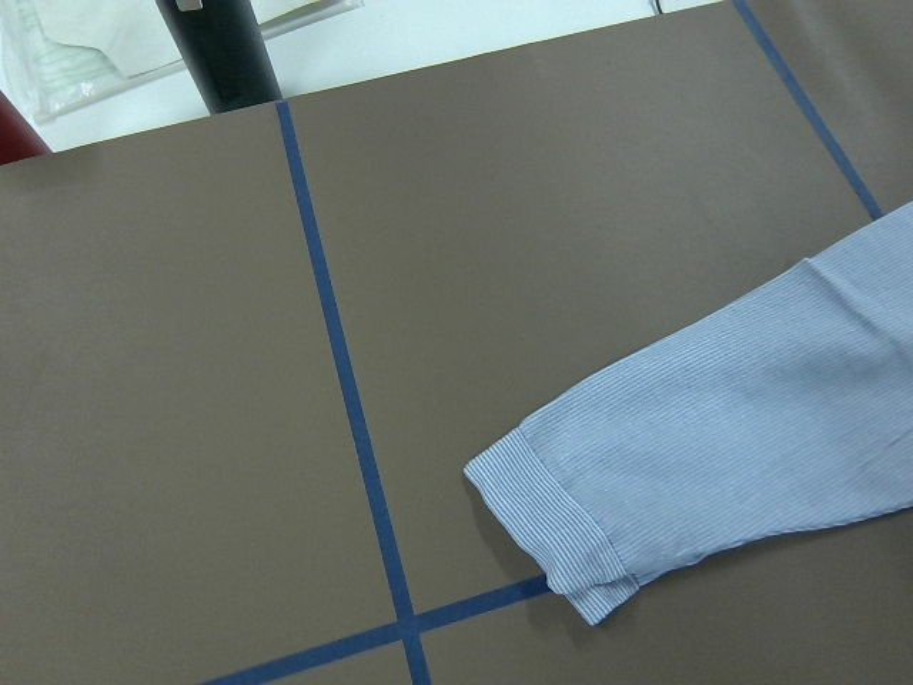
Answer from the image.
the cuff measured width = 4.0 cm
longest side of the cuff = 11.4 cm
the cuff depth value = 37.4 cm
